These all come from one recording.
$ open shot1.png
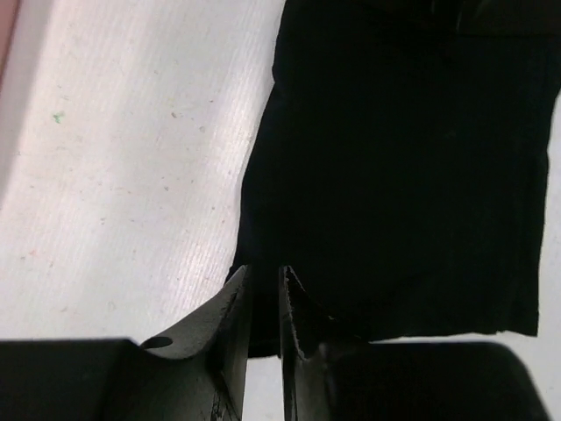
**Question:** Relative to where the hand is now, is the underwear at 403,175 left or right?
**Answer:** right

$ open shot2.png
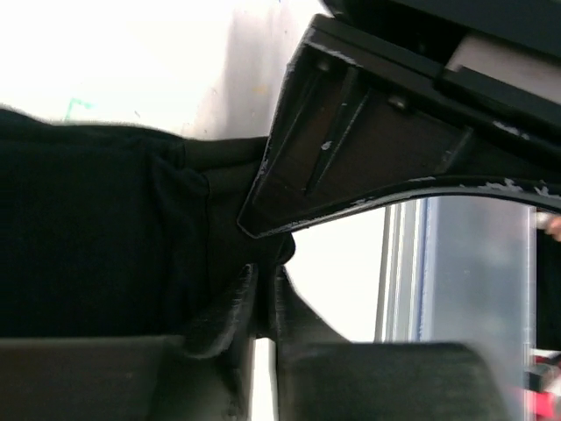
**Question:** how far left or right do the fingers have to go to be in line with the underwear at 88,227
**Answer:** left 5.8 centimetres

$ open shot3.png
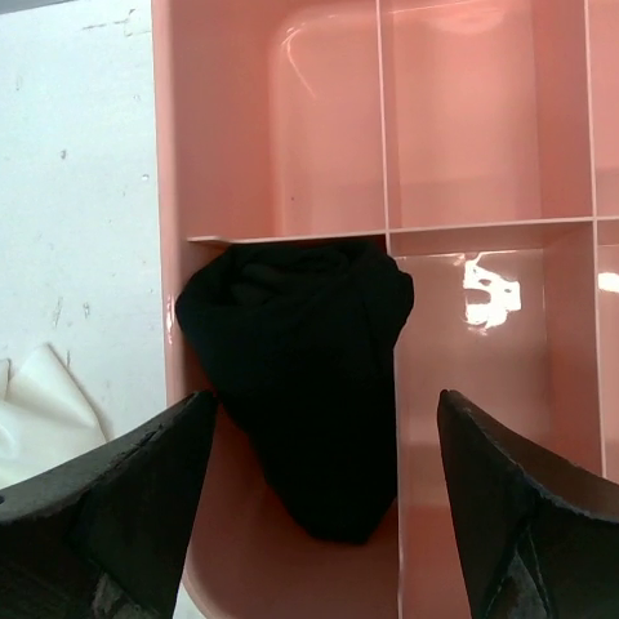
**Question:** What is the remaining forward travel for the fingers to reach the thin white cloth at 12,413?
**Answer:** 4.1 centimetres

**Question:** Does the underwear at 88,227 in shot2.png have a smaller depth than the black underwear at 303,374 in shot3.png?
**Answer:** yes

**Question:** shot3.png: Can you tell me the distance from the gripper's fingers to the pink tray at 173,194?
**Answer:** 7.5 centimetres

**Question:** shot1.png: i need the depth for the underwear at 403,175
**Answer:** 20.3 centimetres

